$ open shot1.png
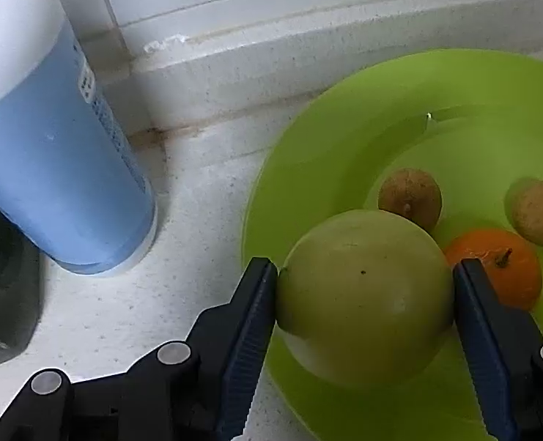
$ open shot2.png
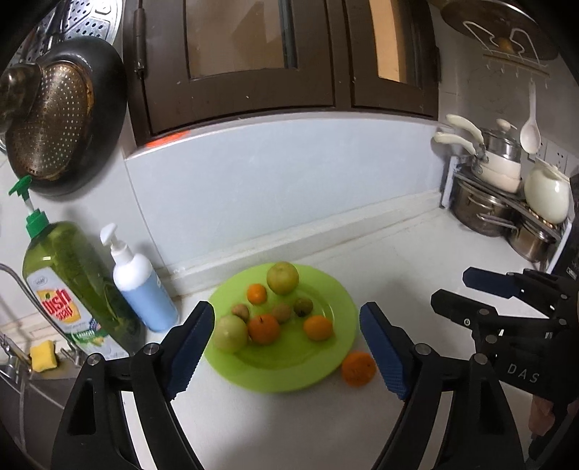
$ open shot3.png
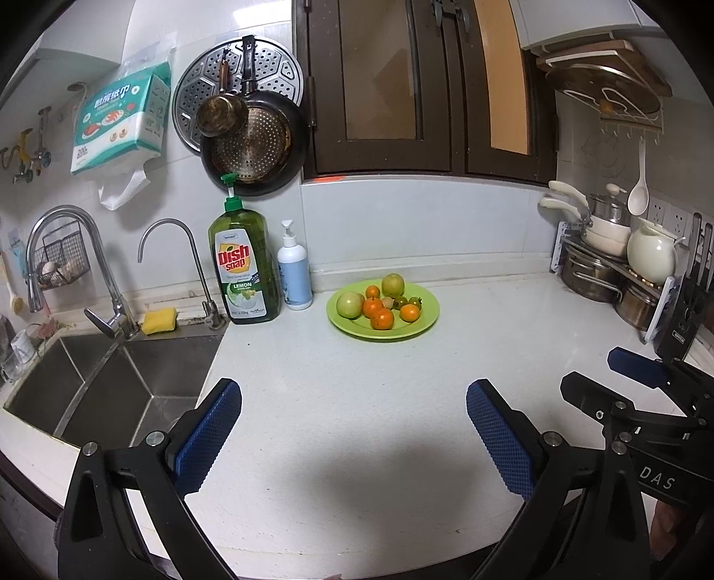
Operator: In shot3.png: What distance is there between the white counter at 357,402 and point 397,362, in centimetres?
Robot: ~9.8 centimetres
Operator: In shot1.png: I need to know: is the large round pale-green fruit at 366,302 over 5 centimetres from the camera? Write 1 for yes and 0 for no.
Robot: 1
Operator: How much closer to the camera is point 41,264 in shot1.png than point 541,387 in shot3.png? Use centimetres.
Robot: 12.6 centimetres
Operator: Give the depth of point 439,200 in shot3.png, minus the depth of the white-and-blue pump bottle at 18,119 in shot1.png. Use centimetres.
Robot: 46.7 centimetres
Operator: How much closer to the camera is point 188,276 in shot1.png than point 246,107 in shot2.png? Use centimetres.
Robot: 11.8 centimetres
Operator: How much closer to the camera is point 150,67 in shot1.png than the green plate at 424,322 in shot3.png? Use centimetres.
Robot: 27.5 centimetres
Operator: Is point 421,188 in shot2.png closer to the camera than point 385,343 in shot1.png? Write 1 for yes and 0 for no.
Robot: 0
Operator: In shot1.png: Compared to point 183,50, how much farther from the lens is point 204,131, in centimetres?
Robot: ~3.1 centimetres
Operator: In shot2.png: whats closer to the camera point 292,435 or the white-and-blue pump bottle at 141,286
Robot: point 292,435
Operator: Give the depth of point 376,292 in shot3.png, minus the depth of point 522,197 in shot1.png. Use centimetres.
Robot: 40.6 centimetres
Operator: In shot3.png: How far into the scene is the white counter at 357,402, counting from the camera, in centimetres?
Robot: ~35.3 centimetres
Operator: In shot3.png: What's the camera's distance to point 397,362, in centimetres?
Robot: ~41.7 centimetres
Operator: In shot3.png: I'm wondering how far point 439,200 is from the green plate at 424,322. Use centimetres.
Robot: ~29.7 centimetres
